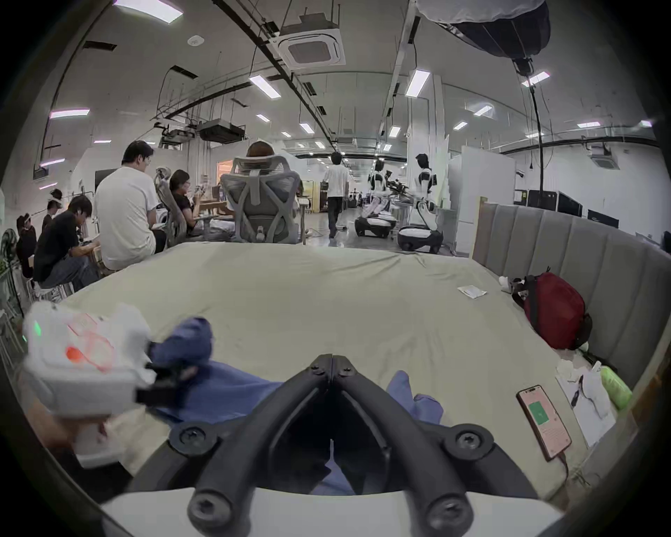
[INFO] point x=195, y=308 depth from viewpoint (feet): 1.5
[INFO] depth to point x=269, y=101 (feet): 16.1
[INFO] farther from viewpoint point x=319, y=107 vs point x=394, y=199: point x=319, y=107
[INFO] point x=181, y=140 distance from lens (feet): 15.6
